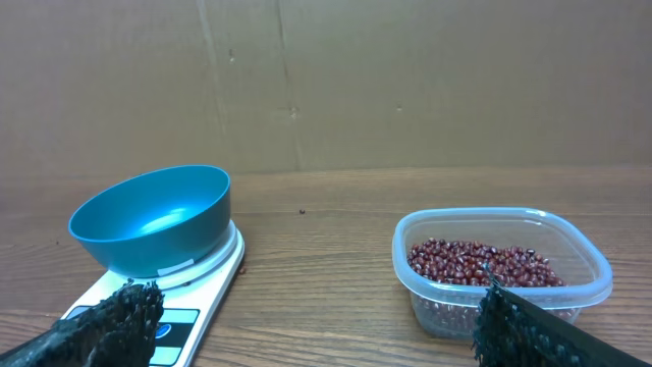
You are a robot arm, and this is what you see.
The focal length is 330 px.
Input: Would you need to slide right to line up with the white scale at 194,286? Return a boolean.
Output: false
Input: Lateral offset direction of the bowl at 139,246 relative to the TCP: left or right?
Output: left
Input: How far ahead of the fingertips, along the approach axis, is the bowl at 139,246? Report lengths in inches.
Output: 6.9
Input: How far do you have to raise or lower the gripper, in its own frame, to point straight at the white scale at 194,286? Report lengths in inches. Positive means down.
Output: 6.8
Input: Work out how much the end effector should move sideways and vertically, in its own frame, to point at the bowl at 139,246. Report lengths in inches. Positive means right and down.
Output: (-6.7, 4.2)
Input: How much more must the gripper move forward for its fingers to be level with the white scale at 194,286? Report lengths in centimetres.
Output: 19.6
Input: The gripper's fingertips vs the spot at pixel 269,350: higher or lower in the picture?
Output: higher
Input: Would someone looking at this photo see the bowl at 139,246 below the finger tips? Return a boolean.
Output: false
